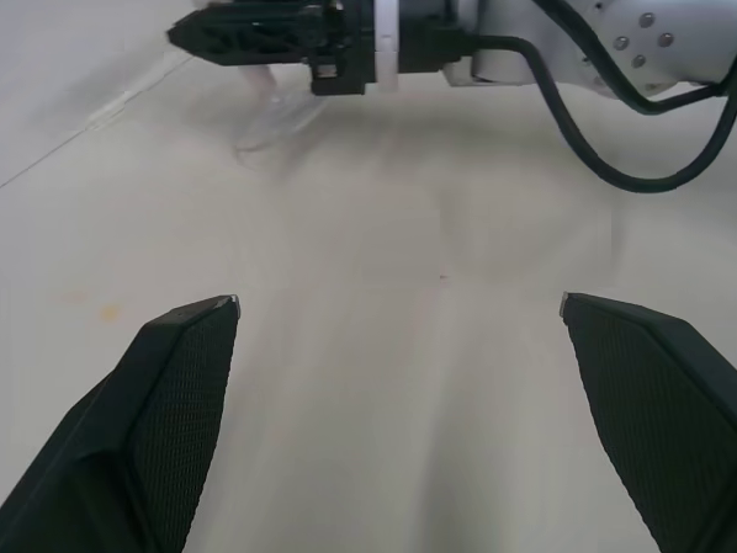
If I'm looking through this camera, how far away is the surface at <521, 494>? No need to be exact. about 163 mm
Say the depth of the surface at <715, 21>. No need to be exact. about 196 mm
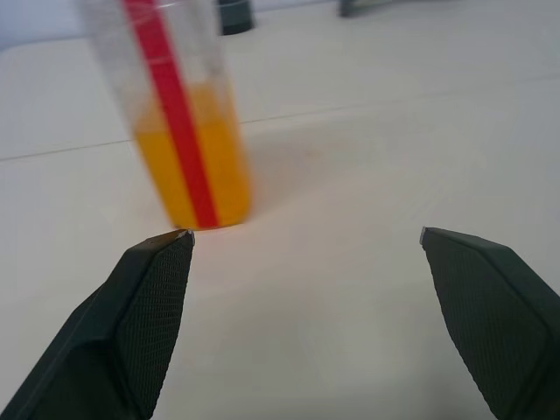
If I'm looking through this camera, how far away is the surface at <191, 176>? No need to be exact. about 169 mm
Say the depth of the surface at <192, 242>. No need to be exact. about 102 mm
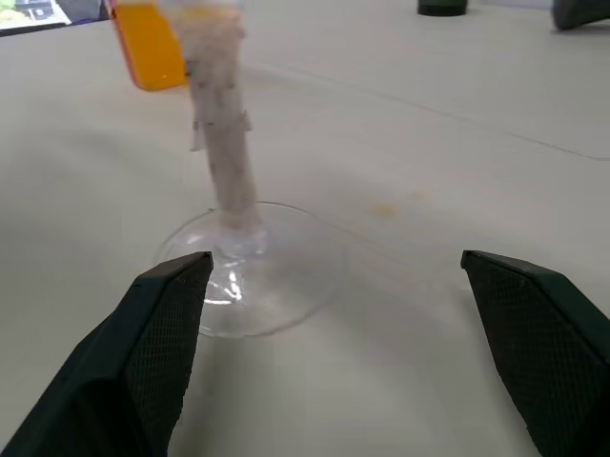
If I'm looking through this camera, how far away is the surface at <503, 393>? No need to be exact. about 89 mm
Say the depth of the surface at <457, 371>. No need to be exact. about 96 mm
